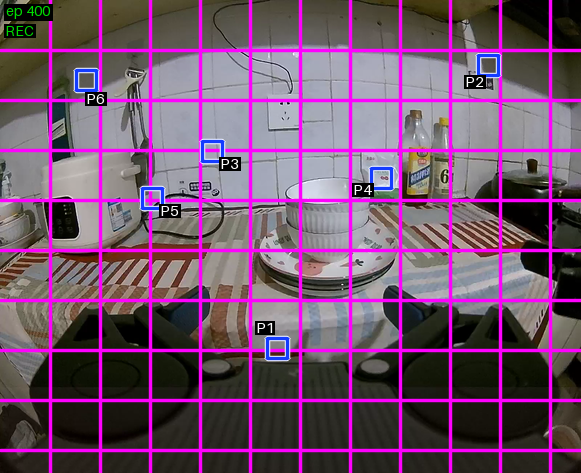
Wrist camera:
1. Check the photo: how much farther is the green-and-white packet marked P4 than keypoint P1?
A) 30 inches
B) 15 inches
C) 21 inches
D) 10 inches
B)
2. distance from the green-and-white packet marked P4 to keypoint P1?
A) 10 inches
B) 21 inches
B)
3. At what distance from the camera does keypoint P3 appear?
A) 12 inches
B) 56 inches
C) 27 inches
C)
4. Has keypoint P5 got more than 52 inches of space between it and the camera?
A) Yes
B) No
B)
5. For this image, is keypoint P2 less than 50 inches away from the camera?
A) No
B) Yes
B)
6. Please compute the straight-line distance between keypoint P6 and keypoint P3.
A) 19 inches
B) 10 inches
A)
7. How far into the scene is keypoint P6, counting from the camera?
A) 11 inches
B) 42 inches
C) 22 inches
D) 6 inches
C)
